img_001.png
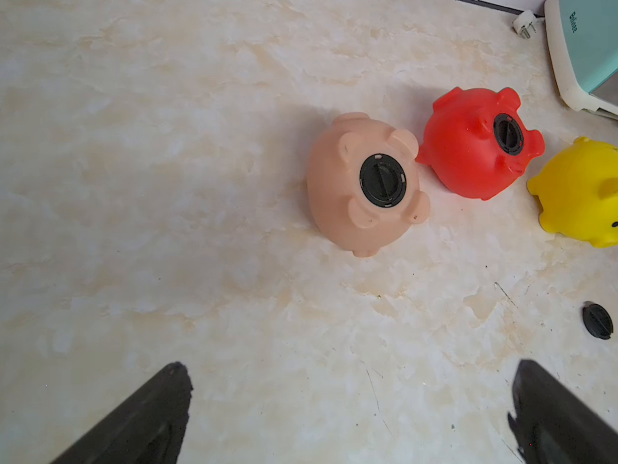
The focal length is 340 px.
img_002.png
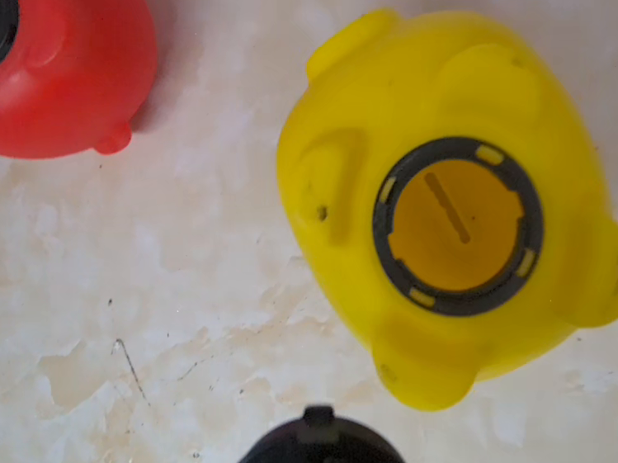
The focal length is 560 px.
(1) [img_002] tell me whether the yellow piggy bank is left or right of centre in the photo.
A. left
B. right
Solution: B
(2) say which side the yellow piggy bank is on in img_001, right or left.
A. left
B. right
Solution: B
